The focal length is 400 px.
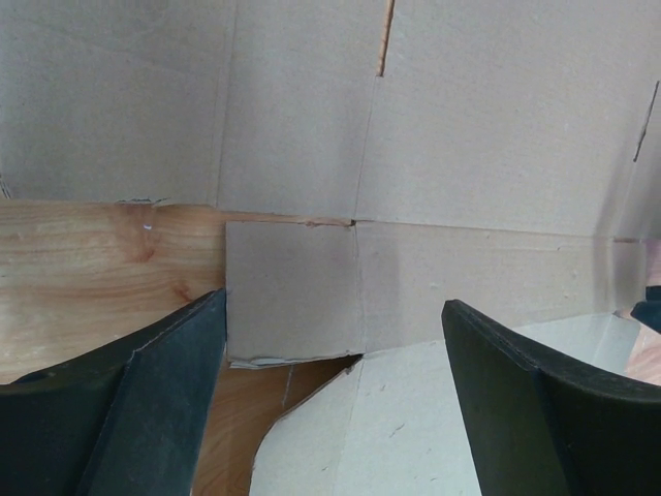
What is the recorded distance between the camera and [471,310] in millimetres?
126

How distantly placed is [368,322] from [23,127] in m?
0.141

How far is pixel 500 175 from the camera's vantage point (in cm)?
22.2

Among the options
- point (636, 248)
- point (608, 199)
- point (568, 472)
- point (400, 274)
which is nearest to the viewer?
point (568, 472)

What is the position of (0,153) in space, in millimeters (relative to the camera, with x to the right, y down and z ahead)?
(-89, -26, 106)

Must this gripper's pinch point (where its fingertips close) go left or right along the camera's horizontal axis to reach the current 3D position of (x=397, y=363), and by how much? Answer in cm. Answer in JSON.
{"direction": "right", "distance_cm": 3.1}

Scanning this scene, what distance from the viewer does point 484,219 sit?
0.223m

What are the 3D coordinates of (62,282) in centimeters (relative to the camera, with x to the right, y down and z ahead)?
(-8.5, 1.0, 12.3)

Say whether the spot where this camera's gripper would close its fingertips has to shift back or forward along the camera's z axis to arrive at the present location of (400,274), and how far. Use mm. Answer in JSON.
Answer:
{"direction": "forward", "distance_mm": 43}

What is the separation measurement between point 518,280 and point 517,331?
3.5cm

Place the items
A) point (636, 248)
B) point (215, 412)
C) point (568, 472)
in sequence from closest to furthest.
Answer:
point (568, 472), point (215, 412), point (636, 248)

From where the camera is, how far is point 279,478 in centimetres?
17.0

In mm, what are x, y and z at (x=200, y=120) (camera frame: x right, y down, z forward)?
(-45, -44, 134)

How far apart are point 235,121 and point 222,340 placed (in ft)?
0.252

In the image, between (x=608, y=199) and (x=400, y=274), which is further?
(x=608, y=199)

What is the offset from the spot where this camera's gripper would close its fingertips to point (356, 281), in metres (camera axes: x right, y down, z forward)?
(0.010, -0.005, 0.028)

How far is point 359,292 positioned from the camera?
0.586 ft

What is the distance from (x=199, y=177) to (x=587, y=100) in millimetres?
247

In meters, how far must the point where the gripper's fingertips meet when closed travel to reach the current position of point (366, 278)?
0.034

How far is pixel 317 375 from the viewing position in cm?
18.7

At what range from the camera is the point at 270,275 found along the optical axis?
6.12 inches

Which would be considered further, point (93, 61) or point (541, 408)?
point (93, 61)

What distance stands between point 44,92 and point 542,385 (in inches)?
5.54

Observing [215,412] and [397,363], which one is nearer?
[215,412]

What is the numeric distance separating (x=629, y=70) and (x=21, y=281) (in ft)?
1.174

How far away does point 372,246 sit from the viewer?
18.2 cm

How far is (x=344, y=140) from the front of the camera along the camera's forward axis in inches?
6.49
